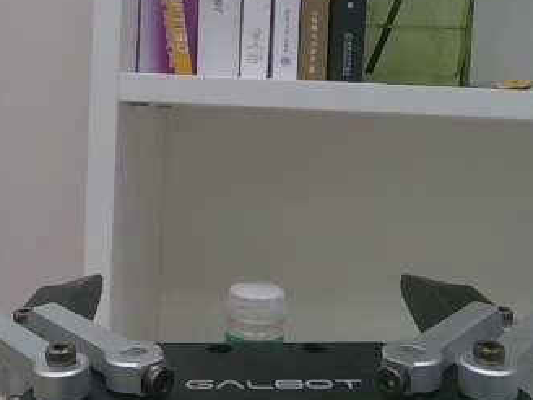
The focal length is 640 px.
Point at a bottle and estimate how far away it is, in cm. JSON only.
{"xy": [255, 306], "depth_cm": 42.4}
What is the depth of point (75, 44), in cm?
65.0
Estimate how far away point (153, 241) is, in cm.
58.7
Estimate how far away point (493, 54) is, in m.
0.62
